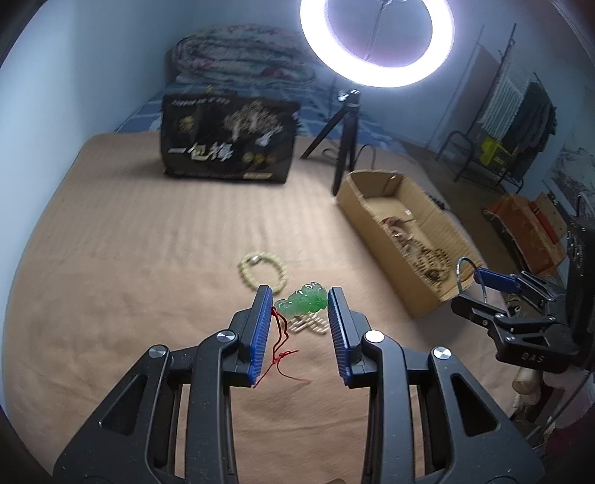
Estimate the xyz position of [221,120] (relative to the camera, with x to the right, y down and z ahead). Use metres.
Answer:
(-0.126, -0.188, 0.326)

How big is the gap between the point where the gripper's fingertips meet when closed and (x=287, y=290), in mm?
153

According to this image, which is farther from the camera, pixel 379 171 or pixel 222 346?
pixel 379 171

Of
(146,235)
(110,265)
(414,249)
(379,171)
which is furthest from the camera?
(379,171)

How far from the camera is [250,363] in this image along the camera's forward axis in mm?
70

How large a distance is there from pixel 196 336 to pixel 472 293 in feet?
1.56

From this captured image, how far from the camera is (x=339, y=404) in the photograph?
197 mm

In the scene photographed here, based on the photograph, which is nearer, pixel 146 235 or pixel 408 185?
pixel 146 235

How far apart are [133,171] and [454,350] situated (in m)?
0.65

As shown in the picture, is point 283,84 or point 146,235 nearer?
point 146,235

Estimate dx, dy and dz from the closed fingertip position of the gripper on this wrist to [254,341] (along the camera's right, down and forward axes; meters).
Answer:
(-0.016, 0.005, -0.051)

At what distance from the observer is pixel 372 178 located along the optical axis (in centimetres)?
41.5

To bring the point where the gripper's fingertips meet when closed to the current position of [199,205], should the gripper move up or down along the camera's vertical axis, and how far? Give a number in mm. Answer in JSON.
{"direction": "up", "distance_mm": 82}

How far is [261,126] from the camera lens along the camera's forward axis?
1.143 feet

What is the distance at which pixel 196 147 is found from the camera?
1.123 feet

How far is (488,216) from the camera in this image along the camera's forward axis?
4.377 ft

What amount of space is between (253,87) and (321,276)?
0.97 m

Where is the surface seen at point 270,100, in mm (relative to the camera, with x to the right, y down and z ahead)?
(-44, -214, 318)

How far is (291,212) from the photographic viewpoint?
37.4 cm

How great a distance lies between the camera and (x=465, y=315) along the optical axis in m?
0.14

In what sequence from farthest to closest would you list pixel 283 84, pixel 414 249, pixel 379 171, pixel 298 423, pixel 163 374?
pixel 283 84
pixel 379 171
pixel 414 249
pixel 298 423
pixel 163 374

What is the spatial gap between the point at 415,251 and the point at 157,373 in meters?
0.41

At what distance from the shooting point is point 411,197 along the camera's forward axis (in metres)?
0.44

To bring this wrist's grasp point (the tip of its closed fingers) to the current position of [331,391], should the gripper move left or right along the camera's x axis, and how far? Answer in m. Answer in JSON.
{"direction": "right", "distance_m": 0.037}

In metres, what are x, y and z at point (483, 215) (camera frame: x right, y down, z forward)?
(1.466, -0.156, 1.376)

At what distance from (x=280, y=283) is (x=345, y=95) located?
33.6 cm

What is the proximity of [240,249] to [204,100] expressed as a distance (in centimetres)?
24.5
